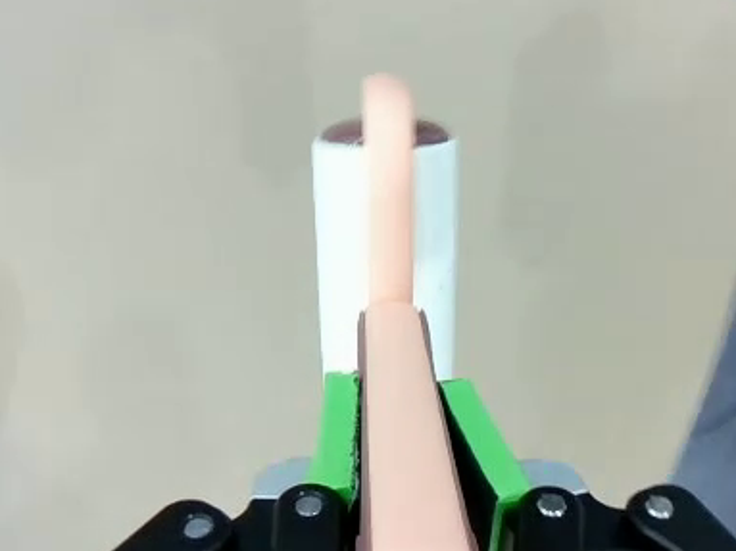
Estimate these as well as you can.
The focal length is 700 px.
Less than 20 cm between the lens and pixel (302,196)? Answer in JSON.
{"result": false}

How much farther away does pixel (58,89) sit than the white drum at pixel (346,250), in cm? Answer in JSON.
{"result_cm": 22.1}

How far from the camera would you say pixel (204,354) is, in cm? Answer in JSON.
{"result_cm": 42.7}

Find the distance between pixel (587,265) and the camera. Use cm. Answer in JSON.
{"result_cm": 40.6}

I'm trying to tell which is farther from the camera, pixel (729,407) or pixel (427,484). Answer in JSON.
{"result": "pixel (729,407)"}

What's the depth to pixel (569,530), in cm? Answer in JSON.
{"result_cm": 10.5}

Estimate the true distance between the white drum at pixel (346,250) and pixel (729,407). Use cm. Answer in JSON.
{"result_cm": 129.2}

Quick check: how far is pixel (569,530) from pixel (302,196), in cm? Answer in JSON.
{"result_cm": 33.0}

